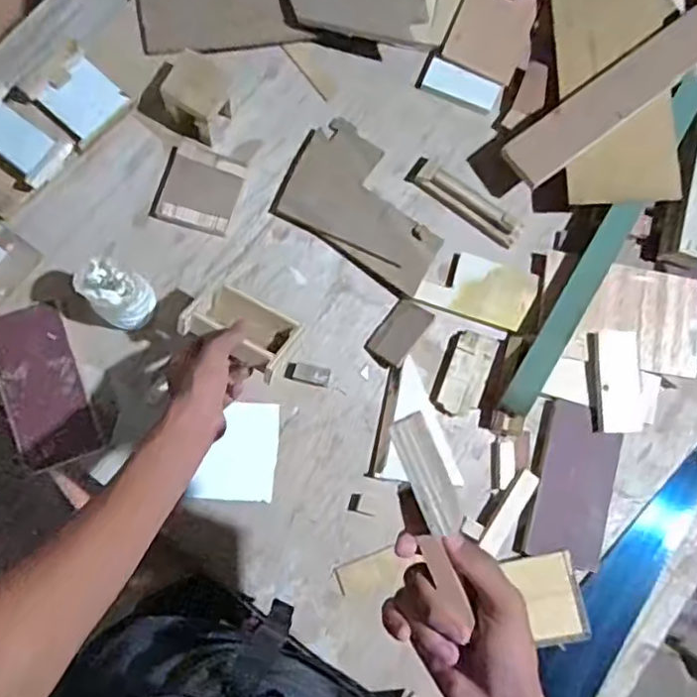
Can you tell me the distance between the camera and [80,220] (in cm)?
75.9

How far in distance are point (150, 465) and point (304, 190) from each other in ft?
1.45

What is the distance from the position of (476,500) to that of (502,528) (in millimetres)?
45

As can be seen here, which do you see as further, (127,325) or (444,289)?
(444,289)

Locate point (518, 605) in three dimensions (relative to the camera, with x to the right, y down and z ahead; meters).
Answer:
(0.112, 0.170, 0.402)

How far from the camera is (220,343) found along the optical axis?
1.975ft

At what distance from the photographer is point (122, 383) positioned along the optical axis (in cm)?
74.3

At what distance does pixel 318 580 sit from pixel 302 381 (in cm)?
23.8

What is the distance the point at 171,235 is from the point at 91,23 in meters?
0.33

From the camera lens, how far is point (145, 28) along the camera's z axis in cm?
79.6

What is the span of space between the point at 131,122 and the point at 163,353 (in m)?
0.30

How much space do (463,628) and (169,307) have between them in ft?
1.73

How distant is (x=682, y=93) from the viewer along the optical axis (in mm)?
799

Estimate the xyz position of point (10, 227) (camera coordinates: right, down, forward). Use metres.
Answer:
(-0.409, -0.146, 0.730)

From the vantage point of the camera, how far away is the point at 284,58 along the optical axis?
0.83 meters

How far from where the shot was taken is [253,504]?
0.72 m

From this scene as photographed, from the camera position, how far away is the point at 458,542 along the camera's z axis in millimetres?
400

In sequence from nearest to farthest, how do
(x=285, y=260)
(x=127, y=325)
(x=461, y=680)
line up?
(x=461, y=680), (x=127, y=325), (x=285, y=260)

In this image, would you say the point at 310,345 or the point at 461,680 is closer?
the point at 461,680

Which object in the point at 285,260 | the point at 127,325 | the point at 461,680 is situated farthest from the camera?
the point at 285,260

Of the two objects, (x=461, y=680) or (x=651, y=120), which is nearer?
(x=461, y=680)

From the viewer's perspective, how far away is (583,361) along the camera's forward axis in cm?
76.7

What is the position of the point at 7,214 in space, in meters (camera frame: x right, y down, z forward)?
(-0.431, -0.169, 0.762)
